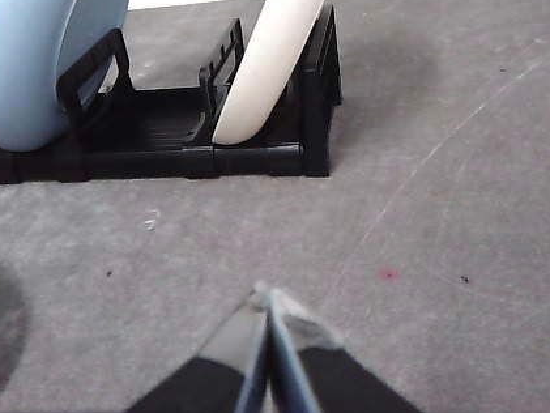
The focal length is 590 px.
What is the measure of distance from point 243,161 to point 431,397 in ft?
0.682

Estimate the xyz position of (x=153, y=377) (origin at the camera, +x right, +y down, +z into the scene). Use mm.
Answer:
(-56, 79, 276)

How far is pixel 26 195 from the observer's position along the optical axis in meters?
0.426

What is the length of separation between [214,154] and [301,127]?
6.6 centimetres

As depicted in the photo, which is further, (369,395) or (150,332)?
(150,332)

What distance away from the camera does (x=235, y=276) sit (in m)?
0.324

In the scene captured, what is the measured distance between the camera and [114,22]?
17.77 inches

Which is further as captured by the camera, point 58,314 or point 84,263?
point 84,263

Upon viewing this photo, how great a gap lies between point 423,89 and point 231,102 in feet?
0.653

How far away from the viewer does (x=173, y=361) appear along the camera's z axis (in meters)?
0.281

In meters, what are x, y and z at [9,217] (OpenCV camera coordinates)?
(-0.182, 0.008, 0.405)

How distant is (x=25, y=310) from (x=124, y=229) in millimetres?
77

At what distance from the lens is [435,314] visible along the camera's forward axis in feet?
0.921

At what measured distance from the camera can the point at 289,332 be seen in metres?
0.107

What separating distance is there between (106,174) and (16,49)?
0.119m

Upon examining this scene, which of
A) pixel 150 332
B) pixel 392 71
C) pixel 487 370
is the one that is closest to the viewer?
pixel 487 370

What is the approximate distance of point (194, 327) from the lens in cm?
29.7

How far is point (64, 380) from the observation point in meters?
0.281

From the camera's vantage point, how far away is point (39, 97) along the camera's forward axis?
1.212ft

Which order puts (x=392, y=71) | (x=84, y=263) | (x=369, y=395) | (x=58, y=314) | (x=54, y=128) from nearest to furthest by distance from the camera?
(x=369, y=395)
(x=58, y=314)
(x=84, y=263)
(x=54, y=128)
(x=392, y=71)

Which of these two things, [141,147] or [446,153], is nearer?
[446,153]

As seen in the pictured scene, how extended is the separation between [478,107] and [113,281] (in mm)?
285

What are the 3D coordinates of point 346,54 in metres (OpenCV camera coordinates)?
(0.068, -0.143, 0.551)
